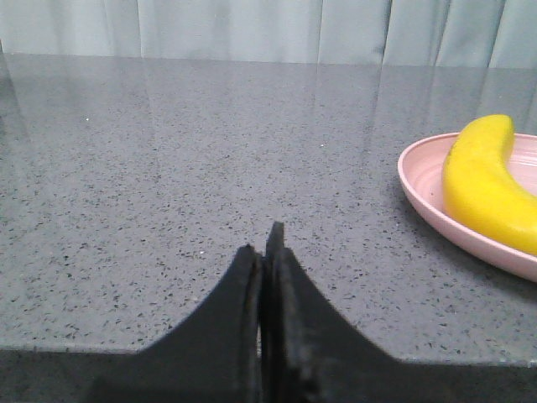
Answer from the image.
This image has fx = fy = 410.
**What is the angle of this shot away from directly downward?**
60°

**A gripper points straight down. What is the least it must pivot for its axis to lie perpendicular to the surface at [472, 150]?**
11°

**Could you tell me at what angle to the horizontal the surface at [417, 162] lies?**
58°

